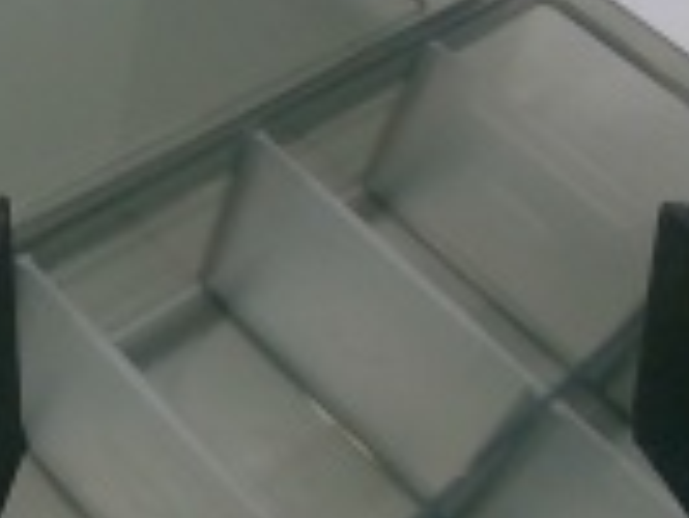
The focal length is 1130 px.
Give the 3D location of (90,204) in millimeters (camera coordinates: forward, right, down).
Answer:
(167, -39, -8)

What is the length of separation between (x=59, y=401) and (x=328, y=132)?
0.271 feet

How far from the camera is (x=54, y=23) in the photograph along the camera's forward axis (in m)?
0.251

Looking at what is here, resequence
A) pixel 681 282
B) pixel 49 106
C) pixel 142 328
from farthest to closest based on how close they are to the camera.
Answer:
pixel 49 106 > pixel 142 328 > pixel 681 282

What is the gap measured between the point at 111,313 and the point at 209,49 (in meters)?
0.080

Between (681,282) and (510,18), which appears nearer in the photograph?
(681,282)

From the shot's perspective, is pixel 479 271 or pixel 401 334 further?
pixel 479 271

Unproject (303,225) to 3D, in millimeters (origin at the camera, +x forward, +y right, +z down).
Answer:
(187, -7, -6)

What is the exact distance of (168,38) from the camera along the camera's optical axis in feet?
0.840

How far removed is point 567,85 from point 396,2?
4.9cm

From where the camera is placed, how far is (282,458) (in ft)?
0.647

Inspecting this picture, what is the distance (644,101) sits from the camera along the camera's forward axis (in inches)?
9.65

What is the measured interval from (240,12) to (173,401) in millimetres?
110

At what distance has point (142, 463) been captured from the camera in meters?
0.156

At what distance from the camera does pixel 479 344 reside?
17.2 cm

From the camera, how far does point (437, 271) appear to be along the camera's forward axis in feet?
0.777

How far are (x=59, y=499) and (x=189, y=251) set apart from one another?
5.6 cm

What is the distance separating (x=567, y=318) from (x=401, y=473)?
0.049 m

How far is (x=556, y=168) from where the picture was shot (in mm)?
211

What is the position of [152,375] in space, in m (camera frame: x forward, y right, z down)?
(0.199, -0.035, 0.021)

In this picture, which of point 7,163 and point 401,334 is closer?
point 401,334

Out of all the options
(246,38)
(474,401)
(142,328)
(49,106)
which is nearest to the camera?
(474,401)

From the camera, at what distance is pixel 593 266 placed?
216 mm
